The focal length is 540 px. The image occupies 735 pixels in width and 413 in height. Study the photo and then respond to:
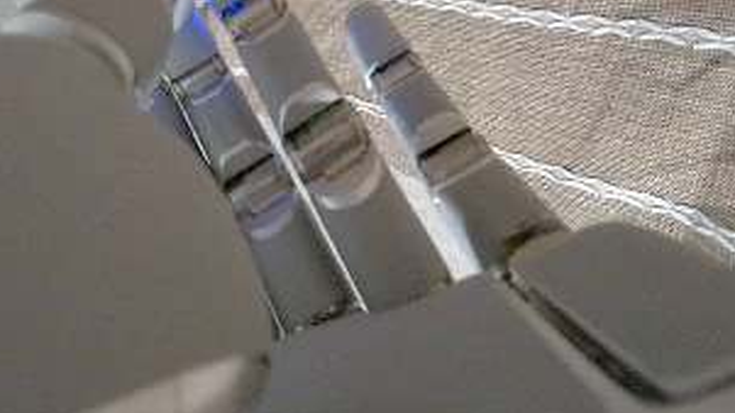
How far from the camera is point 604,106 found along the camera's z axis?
0.422 metres

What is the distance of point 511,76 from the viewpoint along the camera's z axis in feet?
1.500

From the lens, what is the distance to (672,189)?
413 millimetres

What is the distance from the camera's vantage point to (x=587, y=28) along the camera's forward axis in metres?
0.409

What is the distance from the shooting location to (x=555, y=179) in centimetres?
46.6

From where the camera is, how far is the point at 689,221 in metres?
0.413

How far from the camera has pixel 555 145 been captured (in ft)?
1.495

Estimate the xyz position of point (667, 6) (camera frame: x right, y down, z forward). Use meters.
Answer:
(0.180, -0.115, 0.377)

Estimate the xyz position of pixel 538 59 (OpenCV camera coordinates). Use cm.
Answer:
(12.3, -10.2, 43.8)

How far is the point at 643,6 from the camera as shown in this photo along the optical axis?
385 millimetres

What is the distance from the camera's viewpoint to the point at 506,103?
46.8 cm

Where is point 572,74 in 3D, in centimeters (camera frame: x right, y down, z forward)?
(14.2, -8.9, 42.7)
